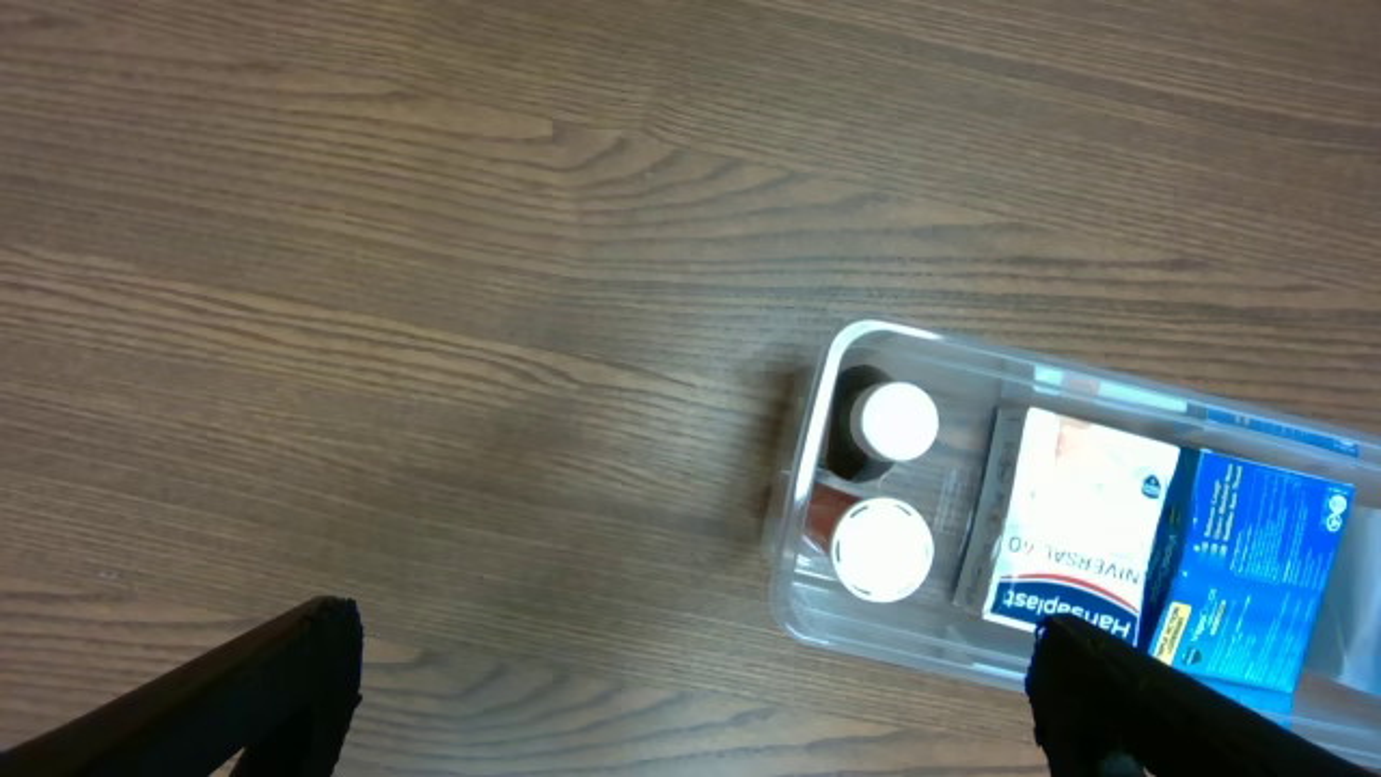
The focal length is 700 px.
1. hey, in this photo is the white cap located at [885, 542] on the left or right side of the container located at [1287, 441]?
left
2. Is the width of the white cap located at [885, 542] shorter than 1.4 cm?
no
